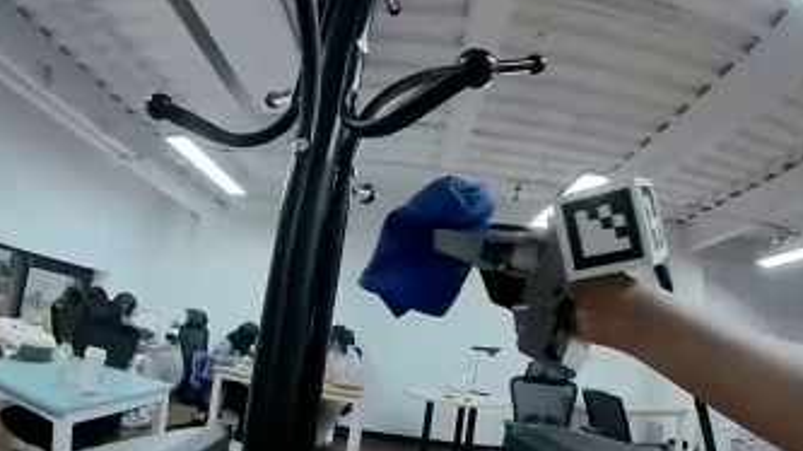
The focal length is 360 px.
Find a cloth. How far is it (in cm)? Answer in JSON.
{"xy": [408, 273], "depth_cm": 34.9}
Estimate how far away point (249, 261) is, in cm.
410.4
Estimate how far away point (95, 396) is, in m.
1.25
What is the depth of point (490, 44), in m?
1.66
